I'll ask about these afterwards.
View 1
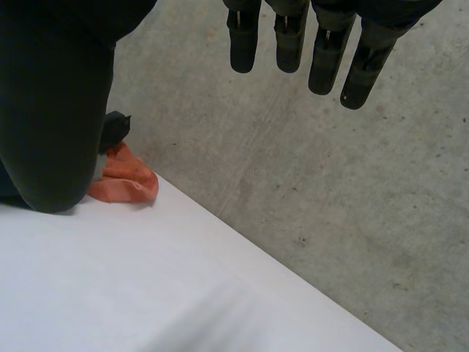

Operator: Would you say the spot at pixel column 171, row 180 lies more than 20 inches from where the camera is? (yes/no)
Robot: yes
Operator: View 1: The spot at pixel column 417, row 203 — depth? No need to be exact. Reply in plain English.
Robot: It's 22 inches away.
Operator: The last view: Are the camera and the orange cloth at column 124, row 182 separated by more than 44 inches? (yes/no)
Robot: no
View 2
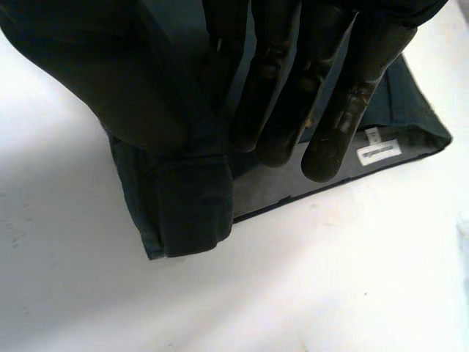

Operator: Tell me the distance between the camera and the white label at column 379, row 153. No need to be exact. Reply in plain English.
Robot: Close to 12 inches.
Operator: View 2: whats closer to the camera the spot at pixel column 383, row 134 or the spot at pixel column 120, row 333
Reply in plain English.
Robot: I'd say the spot at pixel column 120, row 333.
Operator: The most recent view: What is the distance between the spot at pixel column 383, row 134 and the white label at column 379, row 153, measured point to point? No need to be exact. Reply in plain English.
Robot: About 1 inch apart.
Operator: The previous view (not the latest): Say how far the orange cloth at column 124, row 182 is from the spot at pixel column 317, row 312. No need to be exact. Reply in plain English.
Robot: They're about 18 inches apart.
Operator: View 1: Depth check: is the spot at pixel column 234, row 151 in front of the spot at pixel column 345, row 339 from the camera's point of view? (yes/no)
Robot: no
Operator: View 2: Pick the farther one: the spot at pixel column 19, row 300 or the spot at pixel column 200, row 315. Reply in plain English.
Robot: The spot at pixel column 200, row 315 sits farther back.
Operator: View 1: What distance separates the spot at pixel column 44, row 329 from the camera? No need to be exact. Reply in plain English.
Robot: Depth: 11 inches.
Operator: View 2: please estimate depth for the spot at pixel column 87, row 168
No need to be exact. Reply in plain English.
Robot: Around 6 inches.
